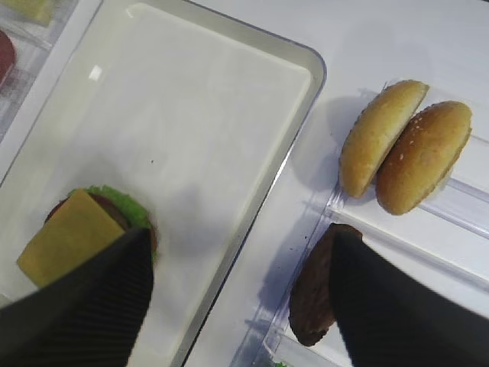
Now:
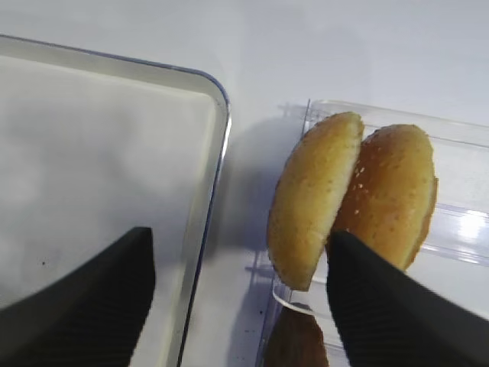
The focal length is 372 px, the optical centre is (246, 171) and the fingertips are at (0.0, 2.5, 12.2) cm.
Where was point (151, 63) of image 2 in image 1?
[277, 35]
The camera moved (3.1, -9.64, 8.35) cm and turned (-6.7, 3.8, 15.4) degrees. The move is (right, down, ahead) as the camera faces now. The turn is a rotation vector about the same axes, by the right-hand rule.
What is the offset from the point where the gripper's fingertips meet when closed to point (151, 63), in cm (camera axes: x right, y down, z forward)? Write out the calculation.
In image 1: (277, 35)
Lens distortion: small
Corrected for the turn = (277, 35) rotated by (6.7, -3.8, -15.4) degrees = (208, -16)
Parallax in y = -16 - 63 = -79 px
Pixels from centre = -16 - 171 = -187 px
Depth = (focal length * move down - pixels from centre * move ahead) / parallax = (372 * (-9.64) - (-187) * 8.35) / (-79) = (-3586.08 - (-1561.45)) / (-79) = -2024.63 / (-79) = 25.6 cm
Right of the camera = (x - centre x) * depth / focal length = (151 - 246) * 25.6 / 372 = -6.5 cm
Down from the camera = (y - centre y) * depth / focal length = (63 - 171) * 25.6 / 372 = -7.4 cm
Offset = (right, down, depth) - fingertips = (-6.5, -7.4, 25.6) - (0.0, 2.5, 12.2) = (-6.5, -9.9, 13.4) cm
If I closed now, would that point be between the fingertips? no
